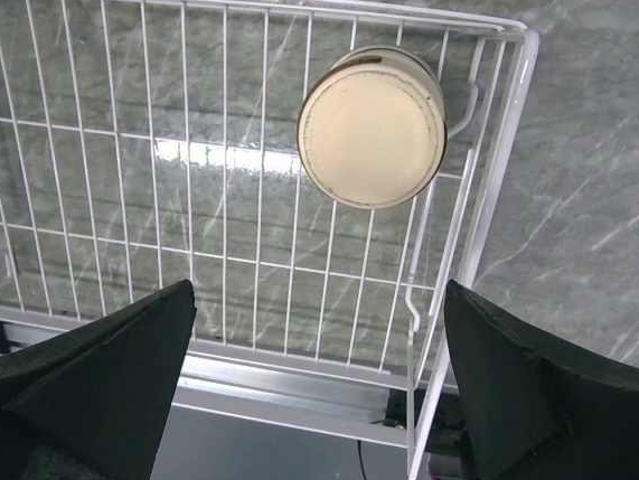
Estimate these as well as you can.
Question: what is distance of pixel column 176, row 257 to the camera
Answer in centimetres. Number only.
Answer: 39.5

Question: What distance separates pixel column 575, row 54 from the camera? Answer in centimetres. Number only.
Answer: 27.5

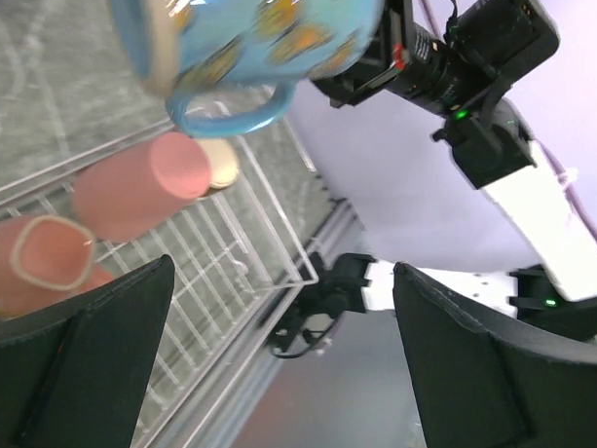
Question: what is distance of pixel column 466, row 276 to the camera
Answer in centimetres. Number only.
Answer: 50.7

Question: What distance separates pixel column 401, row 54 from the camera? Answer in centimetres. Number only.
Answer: 26.9

